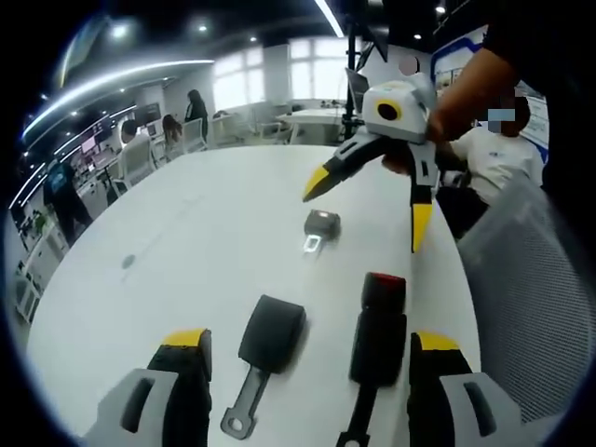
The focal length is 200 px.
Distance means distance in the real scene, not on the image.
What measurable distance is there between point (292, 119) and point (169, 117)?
1990mm

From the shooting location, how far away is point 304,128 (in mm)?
2310

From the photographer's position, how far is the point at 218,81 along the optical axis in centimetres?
346.7

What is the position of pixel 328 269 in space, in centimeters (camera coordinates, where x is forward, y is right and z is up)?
(26.2, 2.9, -4.2)

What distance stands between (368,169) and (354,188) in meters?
0.147

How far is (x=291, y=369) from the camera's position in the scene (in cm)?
16.4

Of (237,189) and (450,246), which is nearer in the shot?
(450,246)

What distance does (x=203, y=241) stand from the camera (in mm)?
313

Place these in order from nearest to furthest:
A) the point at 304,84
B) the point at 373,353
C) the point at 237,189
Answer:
the point at 373,353, the point at 237,189, the point at 304,84

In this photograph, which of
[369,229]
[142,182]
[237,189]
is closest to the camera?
[369,229]

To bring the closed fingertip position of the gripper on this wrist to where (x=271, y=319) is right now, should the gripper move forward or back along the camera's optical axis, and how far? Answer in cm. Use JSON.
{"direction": "forward", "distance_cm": 6.4}

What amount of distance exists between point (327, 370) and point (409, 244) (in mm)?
231

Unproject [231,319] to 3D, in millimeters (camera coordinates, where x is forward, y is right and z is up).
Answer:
(206, -88, -96)

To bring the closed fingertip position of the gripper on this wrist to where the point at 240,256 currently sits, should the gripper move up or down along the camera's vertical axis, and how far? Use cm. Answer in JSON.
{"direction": "up", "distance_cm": 3.1}

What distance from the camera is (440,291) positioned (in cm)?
21.8

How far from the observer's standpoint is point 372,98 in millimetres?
169

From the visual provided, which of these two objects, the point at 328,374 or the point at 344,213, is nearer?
the point at 328,374

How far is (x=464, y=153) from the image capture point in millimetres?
710

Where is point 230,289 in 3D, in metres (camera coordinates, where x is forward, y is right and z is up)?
(0.240, -0.100, -0.067)

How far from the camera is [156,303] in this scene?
8.43 inches

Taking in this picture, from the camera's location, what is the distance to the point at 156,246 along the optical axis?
0.308m

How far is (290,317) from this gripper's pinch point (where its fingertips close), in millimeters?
72

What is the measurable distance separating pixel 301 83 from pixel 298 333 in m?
4.770

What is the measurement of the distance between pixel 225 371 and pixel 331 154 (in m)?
0.676

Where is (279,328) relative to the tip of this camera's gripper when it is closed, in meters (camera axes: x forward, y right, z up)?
(0.058, -0.029, -0.027)

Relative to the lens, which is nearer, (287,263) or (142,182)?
(287,263)

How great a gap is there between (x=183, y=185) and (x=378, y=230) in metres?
0.568
